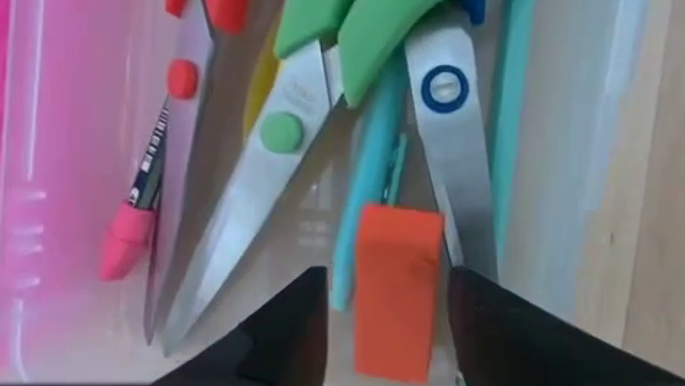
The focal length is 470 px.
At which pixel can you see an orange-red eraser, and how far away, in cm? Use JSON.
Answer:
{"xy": [398, 291], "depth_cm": 11.4}

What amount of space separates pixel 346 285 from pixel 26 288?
8.2 centimetres

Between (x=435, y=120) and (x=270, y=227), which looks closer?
(x=435, y=120)

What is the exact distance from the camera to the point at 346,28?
0.10 meters

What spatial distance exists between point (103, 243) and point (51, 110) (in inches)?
1.57

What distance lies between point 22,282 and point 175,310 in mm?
39

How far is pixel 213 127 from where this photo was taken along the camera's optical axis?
12.4 cm

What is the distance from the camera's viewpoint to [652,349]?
119mm

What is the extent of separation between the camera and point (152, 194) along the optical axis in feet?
0.43

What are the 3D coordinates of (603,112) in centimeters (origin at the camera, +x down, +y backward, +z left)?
(-2.1, -12.0, -6.7)

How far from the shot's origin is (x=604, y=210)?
0.12 m

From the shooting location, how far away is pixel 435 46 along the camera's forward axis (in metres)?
0.11

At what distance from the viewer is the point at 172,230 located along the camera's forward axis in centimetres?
13.1

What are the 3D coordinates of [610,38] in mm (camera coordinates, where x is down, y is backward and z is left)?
(-39, -119, -68)

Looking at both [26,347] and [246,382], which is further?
[26,347]

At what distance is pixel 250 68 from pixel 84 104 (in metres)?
0.05

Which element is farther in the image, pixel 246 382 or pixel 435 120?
pixel 435 120

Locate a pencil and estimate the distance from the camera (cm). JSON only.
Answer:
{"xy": [140, 190], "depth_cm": 13.2}

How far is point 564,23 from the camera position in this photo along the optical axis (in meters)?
0.12
